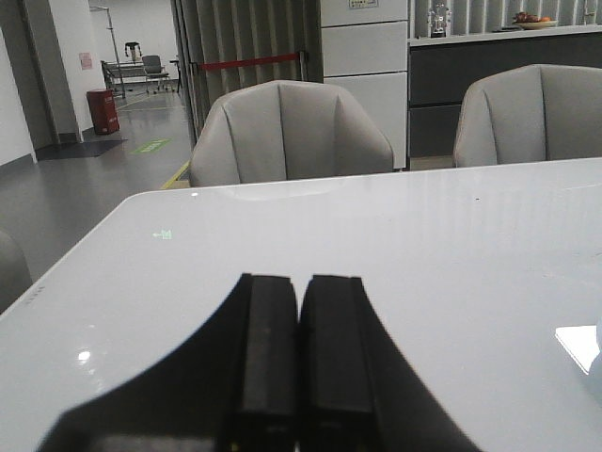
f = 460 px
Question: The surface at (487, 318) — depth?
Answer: 44 cm

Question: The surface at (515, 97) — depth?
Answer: 107 cm

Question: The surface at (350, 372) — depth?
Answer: 8 cm

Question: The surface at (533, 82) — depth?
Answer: 108 cm

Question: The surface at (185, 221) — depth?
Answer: 74 cm

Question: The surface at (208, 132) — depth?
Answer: 110 cm

